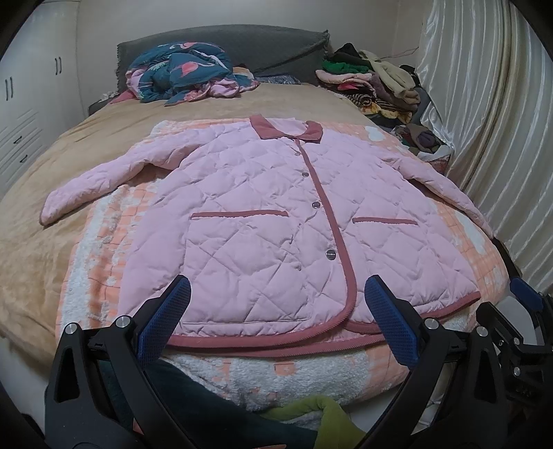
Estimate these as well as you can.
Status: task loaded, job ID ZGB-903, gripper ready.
Prompt: In terms of distance to the camera, which is greater: the blue patterned quilt at (183, 73) or the pink quilted jacket at (263, 221)?
Response: blue patterned quilt

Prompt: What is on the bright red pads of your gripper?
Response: The pads are blue, and they look empty.

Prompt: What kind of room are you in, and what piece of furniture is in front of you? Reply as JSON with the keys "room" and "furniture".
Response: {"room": "bedroom", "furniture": "bed"}

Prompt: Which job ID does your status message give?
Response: ZGB-903

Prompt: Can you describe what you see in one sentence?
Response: I see a bedroom where a quilted garment is spread out flat on a bed, with bunched bedding and a pile of clothes behind it and black gripper parts with blue pads in the foreground.

